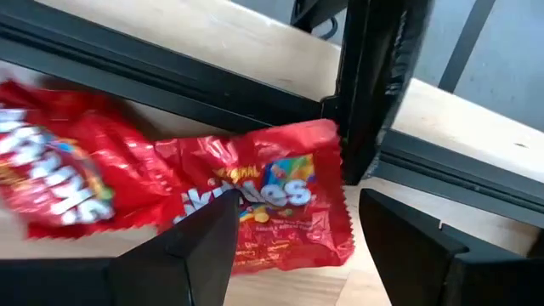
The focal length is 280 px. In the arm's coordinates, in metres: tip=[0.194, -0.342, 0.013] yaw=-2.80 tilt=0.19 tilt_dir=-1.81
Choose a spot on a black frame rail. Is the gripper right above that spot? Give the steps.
Black frame rail: at (171, 77)
Spot straight below the gripper: (303, 199)
Gap right in the image ≈ -0.046 m
Gap up in the image ≈ 0.046 m
Image right, in the arm's axes = (cos(yaw), sin(yaw)) = (cos(-2.80), sin(-2.80)) = (-0.942, -0.335)
Image up, in the arm's axes = (-sin(yaw), cos(yaw)) = (0.335, -0.942)
Move = gap right * image right + gap up * image up = -0.046 * (-0.942, -0.335) + 0.046 * (0.335, -0.942) = (0.059, -0.028) m
Target = tip + move = (0.194, -0.342) + (0.059, -0.028) = (0.253, -0.370) m
Length of the move = sqrt(0.059^2 + (-0.028)^2) = 0.065 m
Lined up (within 0.02 m)? 0.065 >= 0.02, so no
